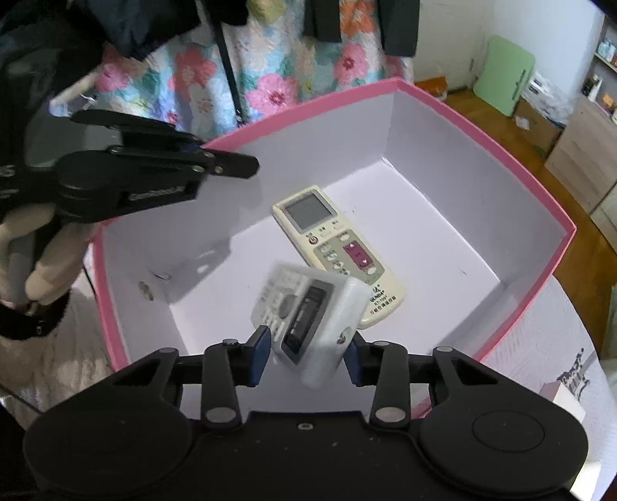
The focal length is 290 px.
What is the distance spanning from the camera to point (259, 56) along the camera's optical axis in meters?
0.612

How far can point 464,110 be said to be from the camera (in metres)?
1.580

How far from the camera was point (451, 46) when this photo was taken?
130.6cm

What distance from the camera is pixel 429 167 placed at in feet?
0.842

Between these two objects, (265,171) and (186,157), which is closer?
(186,157)

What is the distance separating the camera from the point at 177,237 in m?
0.230

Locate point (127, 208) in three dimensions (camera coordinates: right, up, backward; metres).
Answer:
(-0.083, 0.028, -0.114)

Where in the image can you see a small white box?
[567, 401]

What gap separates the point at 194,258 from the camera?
26.3 centimetres

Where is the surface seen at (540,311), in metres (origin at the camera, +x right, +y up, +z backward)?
(0.239, -0.044, -0.219)

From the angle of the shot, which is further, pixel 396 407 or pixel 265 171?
pixel 265 171

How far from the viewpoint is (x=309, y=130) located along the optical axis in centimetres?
22.5

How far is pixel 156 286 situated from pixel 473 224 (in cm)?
30.3

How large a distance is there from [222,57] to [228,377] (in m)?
0.797

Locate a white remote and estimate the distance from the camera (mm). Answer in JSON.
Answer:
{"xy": [312, 308], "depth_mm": 123}

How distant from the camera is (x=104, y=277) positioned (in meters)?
0.146

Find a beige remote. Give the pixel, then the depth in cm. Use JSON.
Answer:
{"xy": [339, 246], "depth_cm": 24.5}

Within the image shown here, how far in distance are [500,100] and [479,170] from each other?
223.5 centimetres

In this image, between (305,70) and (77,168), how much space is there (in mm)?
884

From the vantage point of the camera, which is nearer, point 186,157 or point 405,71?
point 186,157
